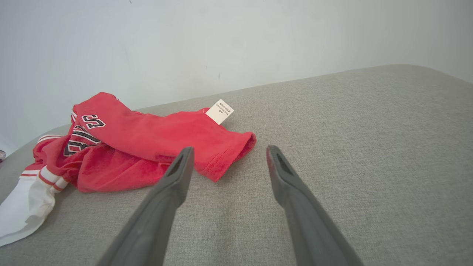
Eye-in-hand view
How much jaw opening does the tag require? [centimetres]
3.0cm
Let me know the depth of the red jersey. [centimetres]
21.5cm
